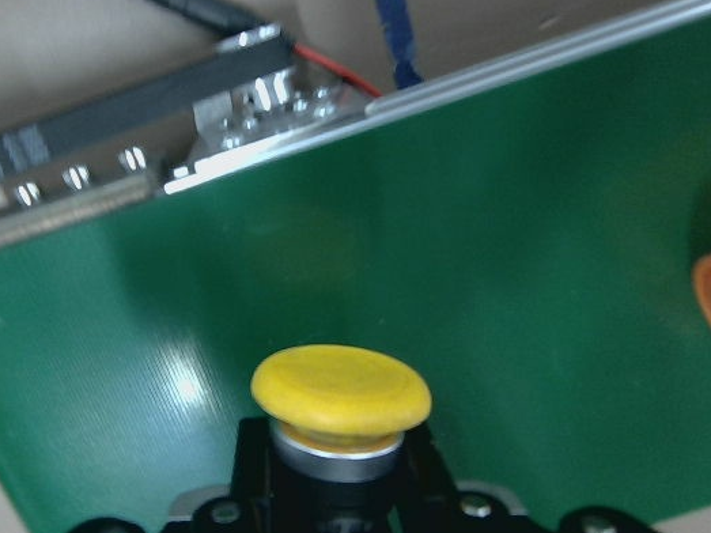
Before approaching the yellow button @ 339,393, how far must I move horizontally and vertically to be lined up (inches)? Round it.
right by 0, up by 1
